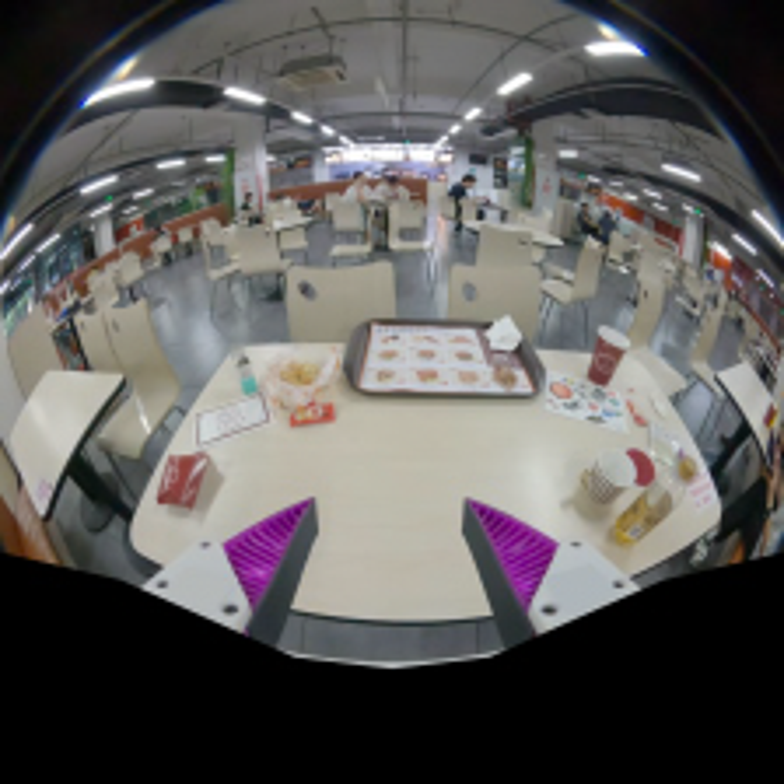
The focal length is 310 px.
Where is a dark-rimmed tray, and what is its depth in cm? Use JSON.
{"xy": [442, 358], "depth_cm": 67.7}
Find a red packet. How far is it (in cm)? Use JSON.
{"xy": [183, 481], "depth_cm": 37.8}
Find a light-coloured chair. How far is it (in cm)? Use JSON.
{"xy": [145, 365], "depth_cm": 67.9}
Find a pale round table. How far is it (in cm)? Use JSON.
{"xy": [393, 463], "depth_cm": 47.0}
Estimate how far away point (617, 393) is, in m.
0.59
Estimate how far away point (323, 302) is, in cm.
91.6
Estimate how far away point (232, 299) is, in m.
2.84
